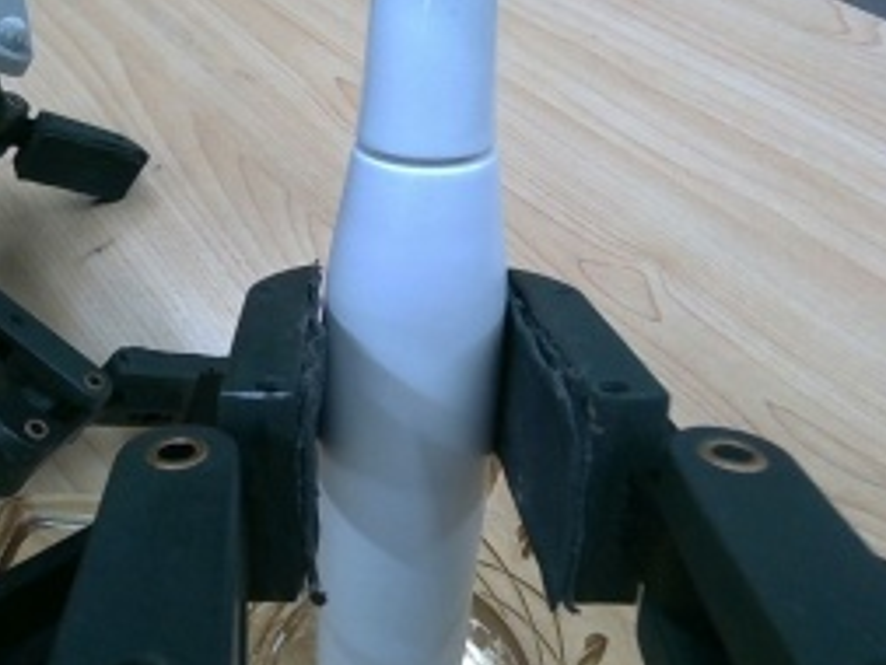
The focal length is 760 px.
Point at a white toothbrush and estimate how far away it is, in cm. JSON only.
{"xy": [414, 215], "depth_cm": 8.4}
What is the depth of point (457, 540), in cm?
9.8
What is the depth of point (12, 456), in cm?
16.9
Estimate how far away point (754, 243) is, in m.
0.25
